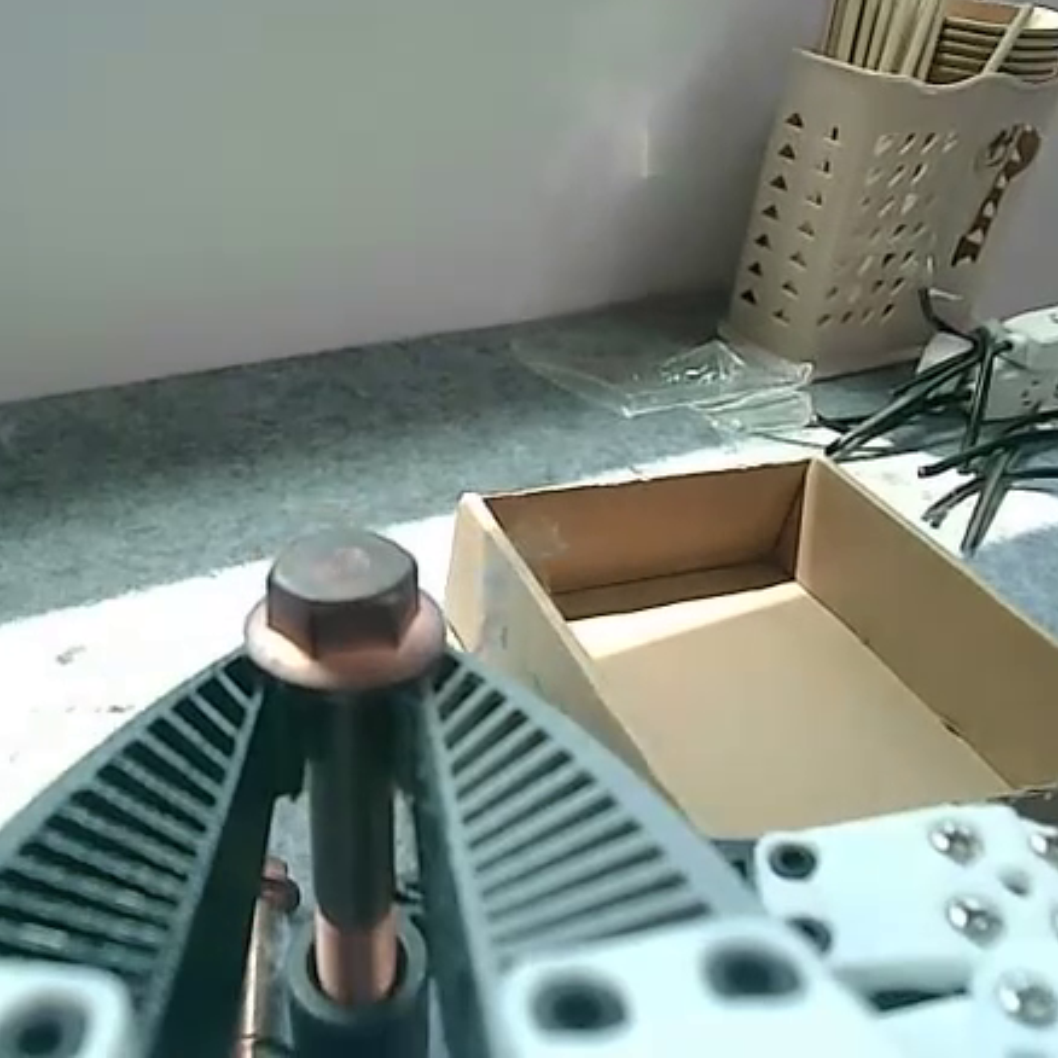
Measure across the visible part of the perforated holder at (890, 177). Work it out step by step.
Actual span ≈ 14.9 cm
Edge pixels: (847, 370), (929, 85)
Span in pixels = √((929 − 847)² + (370 − 85)²) = 297 px
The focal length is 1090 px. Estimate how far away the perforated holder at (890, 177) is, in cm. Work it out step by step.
Distance from the camera = focal length × actual span ÷ span in pixels = 1090 × 14.9 ÷ 297 = 54.7 cm
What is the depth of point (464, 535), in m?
0.365
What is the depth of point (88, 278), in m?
0.484
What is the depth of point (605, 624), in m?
0.394
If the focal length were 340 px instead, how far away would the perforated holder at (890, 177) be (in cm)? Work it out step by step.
Distance from the camera = focal length × actual span ÷ span in pixels = 340 × 14.9 ÷ 297 = 17.1 cm
